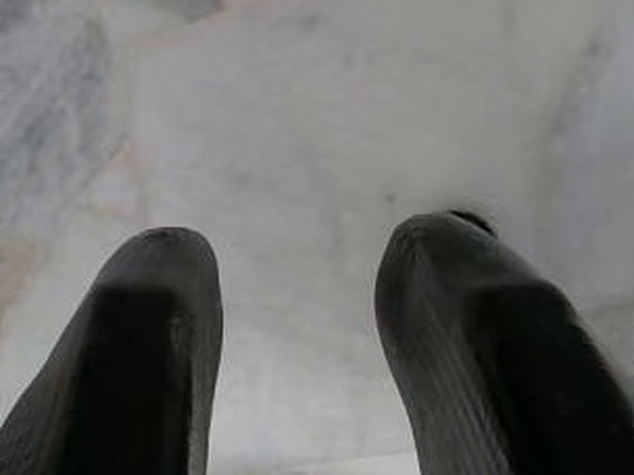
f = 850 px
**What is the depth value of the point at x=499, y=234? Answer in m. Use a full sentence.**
Seen from the camera, the point at x=499, y=234 lies at a depth of 0.698 m.

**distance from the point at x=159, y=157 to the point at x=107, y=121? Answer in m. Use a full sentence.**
The point at x=159, y=157 and the point at x=107, y=121 sit about 0.058 m from each other.

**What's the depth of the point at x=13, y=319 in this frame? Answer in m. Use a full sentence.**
The camera sees the point at x=13, y=319 at a depth of 0.758 m.

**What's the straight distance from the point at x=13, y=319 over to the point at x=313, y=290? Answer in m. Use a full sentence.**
The direct distance between the point at x=13, y=319 and the point at x=313, y=290 works out to 0.278 m.

